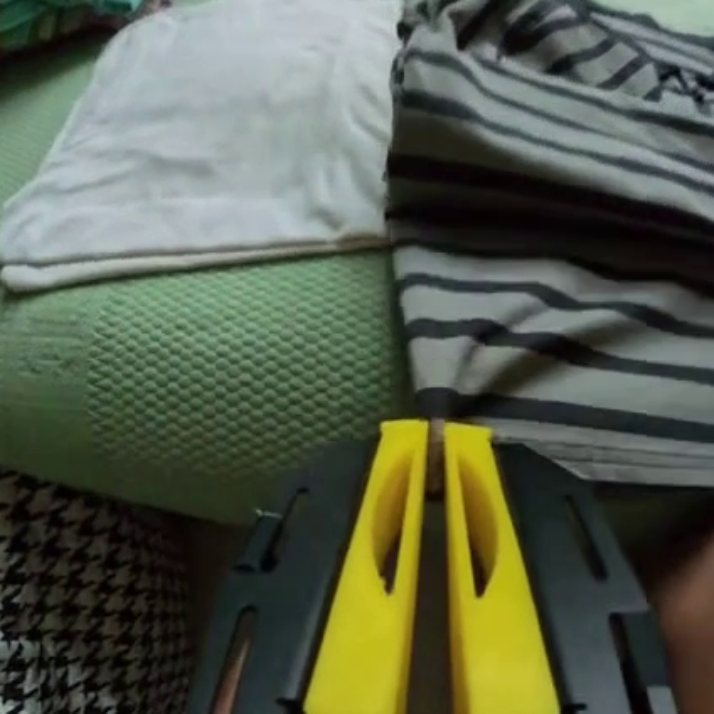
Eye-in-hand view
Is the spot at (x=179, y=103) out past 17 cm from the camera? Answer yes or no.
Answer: Yes.
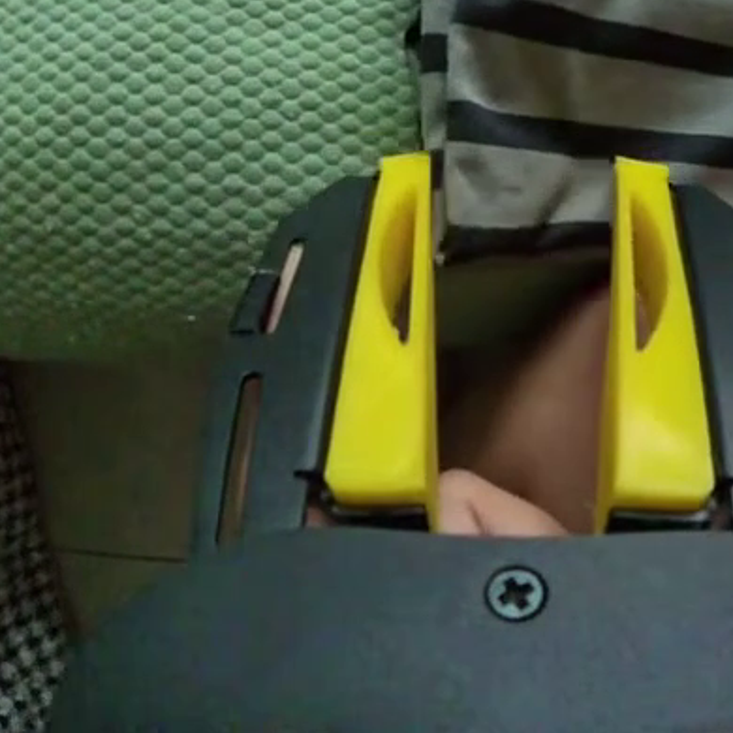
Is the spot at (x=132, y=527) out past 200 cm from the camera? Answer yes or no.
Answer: No.
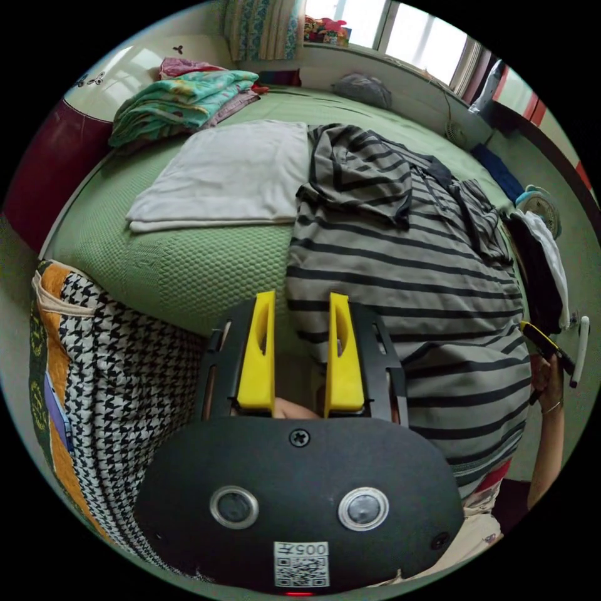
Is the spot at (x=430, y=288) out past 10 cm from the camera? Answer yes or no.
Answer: Yes.
